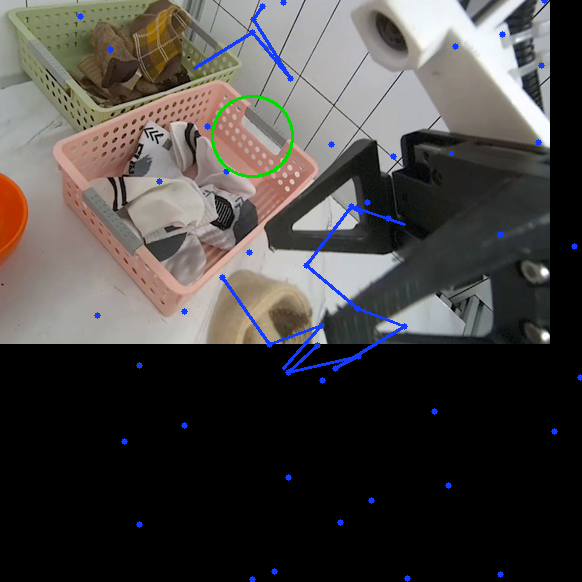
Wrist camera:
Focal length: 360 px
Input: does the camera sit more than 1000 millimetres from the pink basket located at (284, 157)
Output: no
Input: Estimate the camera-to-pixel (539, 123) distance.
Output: The depth is 149 millimetres.
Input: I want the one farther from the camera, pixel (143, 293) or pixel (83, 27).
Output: Pixel (83, 27) is the farther one.
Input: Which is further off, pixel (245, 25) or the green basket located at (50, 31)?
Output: Pixel (245, 25) is further away.
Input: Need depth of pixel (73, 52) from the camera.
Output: Its depth is about 570 millimetres.
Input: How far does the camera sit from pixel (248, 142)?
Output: About 575 millimetres from the camera.
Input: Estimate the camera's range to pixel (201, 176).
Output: It's about 505 millimetres away.
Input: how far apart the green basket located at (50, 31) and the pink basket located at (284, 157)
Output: Approximately 399 millimetres.
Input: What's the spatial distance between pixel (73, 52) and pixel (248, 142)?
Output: Around 326 millimetres.
